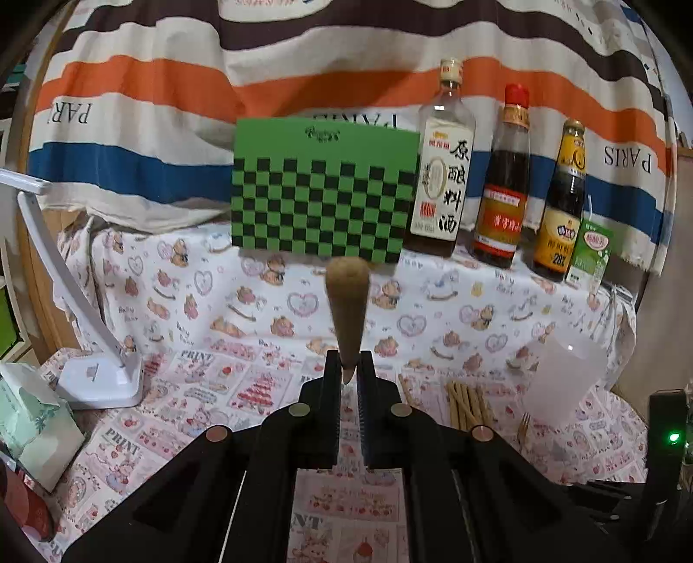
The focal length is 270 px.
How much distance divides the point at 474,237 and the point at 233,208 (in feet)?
0.98

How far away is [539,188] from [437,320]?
24.7 cm

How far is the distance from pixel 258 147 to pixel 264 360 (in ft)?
0.80

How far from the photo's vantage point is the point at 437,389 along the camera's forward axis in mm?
301

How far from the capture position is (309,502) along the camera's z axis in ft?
0.51

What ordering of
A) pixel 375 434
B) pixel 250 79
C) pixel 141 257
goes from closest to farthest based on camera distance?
pixel 375 434
pixel 250 79
pixel 141 257

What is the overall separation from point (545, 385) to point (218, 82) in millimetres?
539

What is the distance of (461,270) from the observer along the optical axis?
28.4cm

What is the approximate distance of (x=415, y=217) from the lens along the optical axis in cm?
29.2

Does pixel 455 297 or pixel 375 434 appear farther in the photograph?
pixel 455 297

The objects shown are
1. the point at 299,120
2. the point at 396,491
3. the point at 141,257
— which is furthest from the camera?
the point at 141,257

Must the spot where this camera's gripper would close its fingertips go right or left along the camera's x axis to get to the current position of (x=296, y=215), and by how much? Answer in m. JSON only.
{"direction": "left", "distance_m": 0.046}

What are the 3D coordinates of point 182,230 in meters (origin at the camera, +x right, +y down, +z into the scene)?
(-0.212, -0.076, 0.296)

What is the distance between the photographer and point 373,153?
0.703 ft

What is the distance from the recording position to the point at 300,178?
227 millimetres

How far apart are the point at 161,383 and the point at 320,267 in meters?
0.24

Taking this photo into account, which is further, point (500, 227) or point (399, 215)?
point (500, 227)

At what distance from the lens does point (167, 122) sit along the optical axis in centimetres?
22.1

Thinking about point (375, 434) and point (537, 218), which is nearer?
point (375, 434)

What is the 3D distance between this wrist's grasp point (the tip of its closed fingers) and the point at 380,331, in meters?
0.20

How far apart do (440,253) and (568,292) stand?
214 mm

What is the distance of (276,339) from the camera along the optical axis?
0.33 m

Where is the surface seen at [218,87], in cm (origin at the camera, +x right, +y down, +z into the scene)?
(-15.5, -24.7, 22.9)

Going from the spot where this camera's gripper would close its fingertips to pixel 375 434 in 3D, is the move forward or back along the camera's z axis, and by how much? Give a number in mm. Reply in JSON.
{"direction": "back", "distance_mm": 62}

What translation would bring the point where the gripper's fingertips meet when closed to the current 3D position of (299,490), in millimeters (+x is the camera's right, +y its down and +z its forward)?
(-36, 126, 36)

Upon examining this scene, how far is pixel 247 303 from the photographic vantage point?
309 mm

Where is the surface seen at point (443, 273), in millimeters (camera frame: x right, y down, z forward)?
(111, -17, 286)
